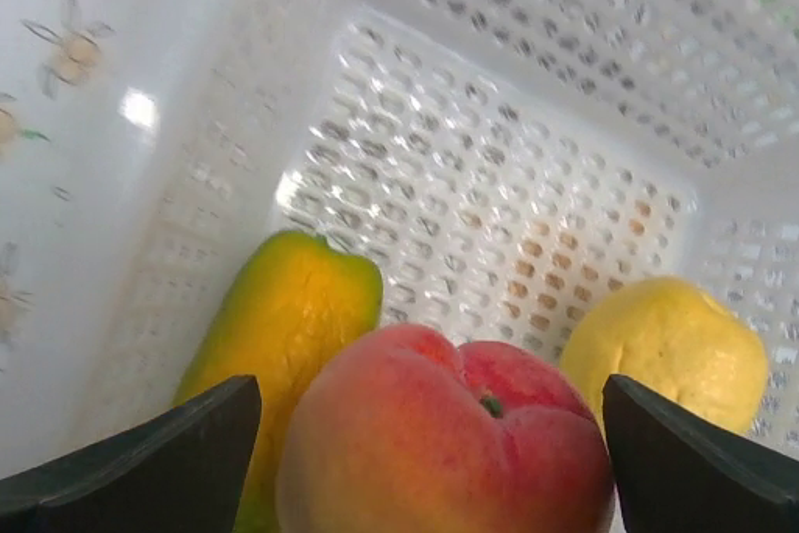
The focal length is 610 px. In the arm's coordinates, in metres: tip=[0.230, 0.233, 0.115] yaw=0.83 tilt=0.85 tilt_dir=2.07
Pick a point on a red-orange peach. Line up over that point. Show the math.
Red-orange peach: at (447, 501)
Spot straight below the gripper: (429, 391)
Gap right in the image: about -0.008 m (measured in the arm's xy plane; from this camera angle, the point appears right of the landing spot)
Gap up in the image: about -0.014 m
Image right, in the arm's axes = (cos(yaw), sin(yaw)) = (cos(0.83), sin(0.83)) = (0.675, 0.738)
Image up, in the arm's axes = (-sin(yaw), cos(yaw)) = (-0.738, 0.675)
Move = gap right * image right + gap up * image up = -0.008 * (0.675, 0.738) + (-0.014) * (-0.738, 0.675) = (0.005, -0.015) m
Goal = tip + move = (0.230, 0.233) + (0.005, -0.015) = (0.235, 0.218) m
Distance to move = sqrt(0.005^2 + (-0.015)^2) = 0.016 m
Lined up to begin with (within 0.02 m)? 0.016 < 0.02, so yes
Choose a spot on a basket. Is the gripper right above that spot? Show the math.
Basket: at (559, 72)
Spot straight below the gripper: (429, 391)
Gap right in the image: about 0.081 m
Gap up in the image: about 0.105 m
Image right, in the arm's axes = (cos(yaw), sin(yaw)) = (cos(0.83), sin(0.83)) = (0.675, 0.738)
Image up, in the arm's axes = (-sin(yaw), cos(yaw)) = (-0.738, 0.675)
Move = gap right * image right + gap up * image up = 0.081 * (0.675, 0.738) + 0.105 * (-0.738, 0.675) = (-0.023, 0.131) m
Goal = tip + move = (0.230, 0.233) + (-0.023, 0.131) = (0.207, 0.364) m
Distance to move = sqrt((-0.023)^2 + 0.131^2) = 0.133 m
Lined up (within 0.02 m)? 0.133 >= 0.02, so no
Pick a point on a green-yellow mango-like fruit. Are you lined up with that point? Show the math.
Green-yellow mango-like fruit: at (287, 384)
Spot straight below the gripper: (429, 391)
Gap right in the image: about -0.029 m
Gap up in the image: about -0.006 m
Image right, in the arm's axes = (cos(yaw), sin(yaw)) = (cos(0.83), sin(0.83)) = (0.675, 0.738)
Image up, in the arm's axes = (-sin(yaw), cos(yaw)) = (-0.738, 0.675)
Move = gap right * image right + gap up * image up = -0.029 * (0.675, 0.738) + (-0.006) * (-0.738, 0.675) = (-0.015, -0.025) m
Goal = tip + move = (0.230, 0.233) + (-0.015, -0.025) = (0.215, 0.208) m
Distance to move = sqrt((-0.015)^2 + (-0.025)^2) = 0.029 m
Lined up (within 0.02 m)? 0.029 >= 0.02, so no
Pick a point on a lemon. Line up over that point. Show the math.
Lemon: at (665, 376)
Spot straight below the gripper: (429, 391)
Gap right in the image: about 0.099 m
Gap up in the image: about -0.009 m (measured in the arm's xy plane; from this camera angle, the point appears above the landing spot)
Image right, in the arm's axes = (cos(yaw), sin(yaw)) = (cos(0.83), sin(0.83)) = (0.675, 0.738)
Image up, in the arm's axes = (-sin(yaw), cos(yaw)) = (-0.738, 0.675)
Move = gap right * image right + gap up * image up = 0.099 * (0.675, 0.738) + (-0.009) * (-0.738, 0.675) = (0.073, 0.067) m
Goal = tip + move = (0.230, 0.233) + (0.073, 0.067) = (0.303, 0.300) m
Distance to move = sqrt(0.073^2 + 0.067^2) = 0.099 m
Lined up to begin with (within 0.02 m)? 0.099 >= 0.02, so no
